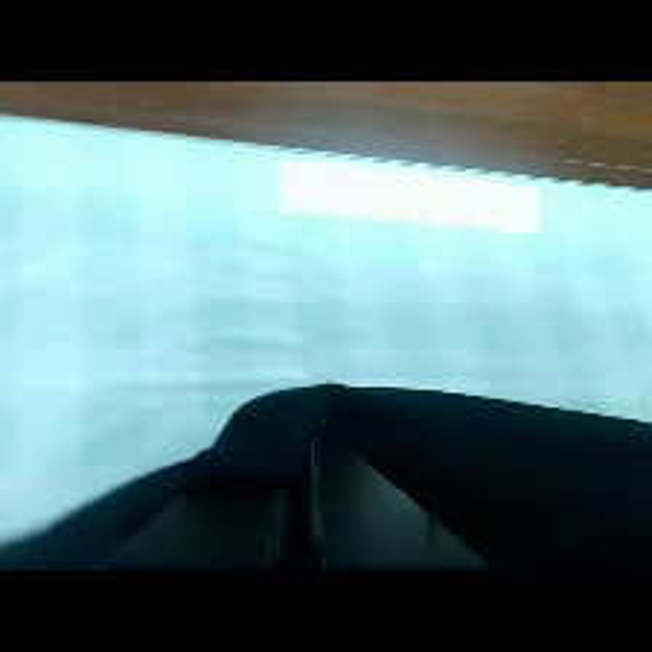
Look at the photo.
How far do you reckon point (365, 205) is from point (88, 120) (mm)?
232 mm
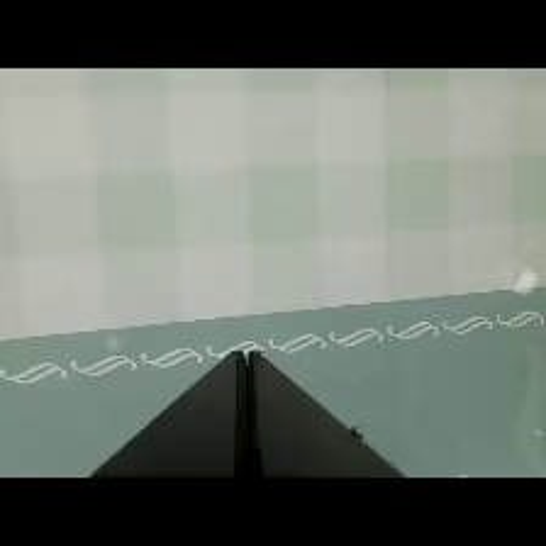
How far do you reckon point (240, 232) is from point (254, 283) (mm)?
29 mm
